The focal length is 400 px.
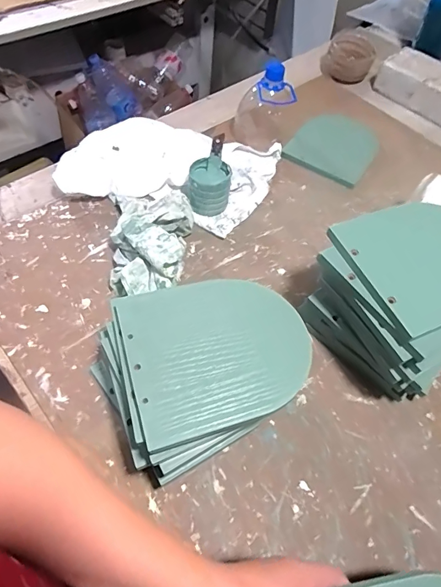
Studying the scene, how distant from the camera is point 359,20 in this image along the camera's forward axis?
46.19 inches

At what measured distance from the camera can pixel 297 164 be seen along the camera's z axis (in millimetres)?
719

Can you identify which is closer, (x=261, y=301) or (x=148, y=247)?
(x=261, y=301)

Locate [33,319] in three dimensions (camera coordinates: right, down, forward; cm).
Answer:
(-24.2, 3.4, 51.5)

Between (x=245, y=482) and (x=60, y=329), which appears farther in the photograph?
(x=60, y=329)

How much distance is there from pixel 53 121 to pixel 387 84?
1191 mm

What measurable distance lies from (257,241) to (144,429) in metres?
0.37

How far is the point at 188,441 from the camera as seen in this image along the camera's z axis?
0.35 meters

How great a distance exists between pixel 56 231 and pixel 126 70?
1230mm

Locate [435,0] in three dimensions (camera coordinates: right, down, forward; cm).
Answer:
(45.8, -62.5, 85.0)

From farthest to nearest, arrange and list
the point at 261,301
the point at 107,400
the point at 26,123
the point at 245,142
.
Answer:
the point at 26,123 > the point at 245,142 > the point at 107,400 > the point at 261,301

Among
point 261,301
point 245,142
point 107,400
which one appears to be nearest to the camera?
point 261,301

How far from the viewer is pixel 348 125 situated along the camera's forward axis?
74.4cm

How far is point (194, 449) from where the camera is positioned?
1.184ft

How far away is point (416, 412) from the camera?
49.1cm

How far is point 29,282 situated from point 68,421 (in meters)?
0.21

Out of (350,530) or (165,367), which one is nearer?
(165,367)

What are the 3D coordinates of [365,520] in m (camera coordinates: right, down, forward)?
(0.154, 0.241, 0.422)

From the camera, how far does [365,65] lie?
2.800 ft

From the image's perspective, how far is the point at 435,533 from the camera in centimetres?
42.4

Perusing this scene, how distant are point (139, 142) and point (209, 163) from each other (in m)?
0.14

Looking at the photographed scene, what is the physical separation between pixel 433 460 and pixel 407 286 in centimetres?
21.5

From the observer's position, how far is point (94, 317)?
1.712ft
